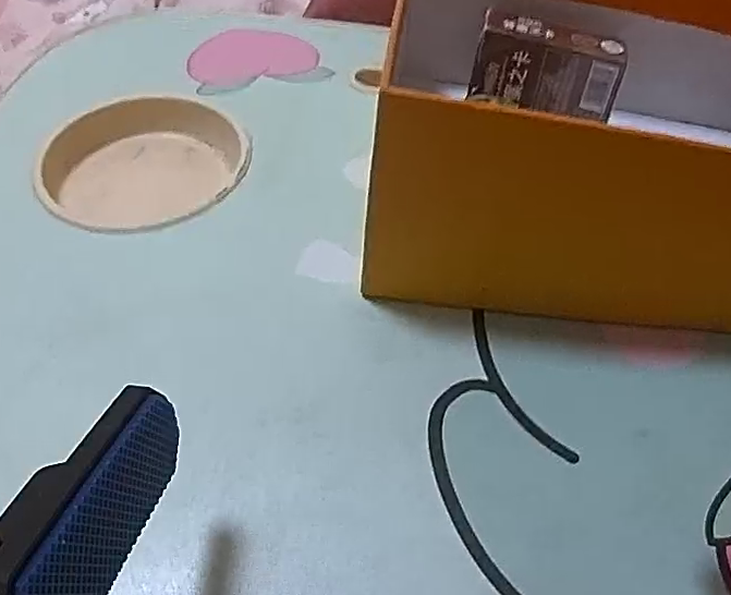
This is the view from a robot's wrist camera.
Q1. How far from the spot at pixel (269, 231) is the spot at pixel (219, 526) in millimeters? Answer in a sentence.
A1. The real-world distance between the spot at pixel (219, 526) and the spot at pixel (269, 231) is approximately 95 mm.

Q2. Is the camera closer to the spot at pixel (177, 133) than to the spot at pixel (411, 513)? (yes/no)
A2. No.

Q3. the depth at the spot at pixel (219, 526) in millimeters? Answer in a sentence.
A3. The spot at pixel (219, 526) is at a depth of 143 mm.

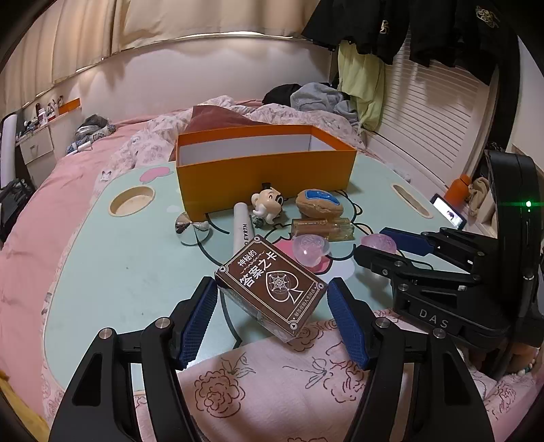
Q4. How far from the spot at pixel (258, 386) is the spot at pixel (126, 280) in millimeters? Answer in a sentence.
A4. The real-world distance between the spot at pixel (126, 280) and the spot at pixel (258, 386) is approximately 156 mm.

Q5. Is the camera closer to the spot at pixel (219, 93) than to the spot at pixel (339, 390)? (yes/no)
A5. No.

Q6. the depth at the spot at pixel (373, 75) in millimeters? Answer in a sentence.
A6. The spot at pixel (373, 75) is at a depth of 737 mm.

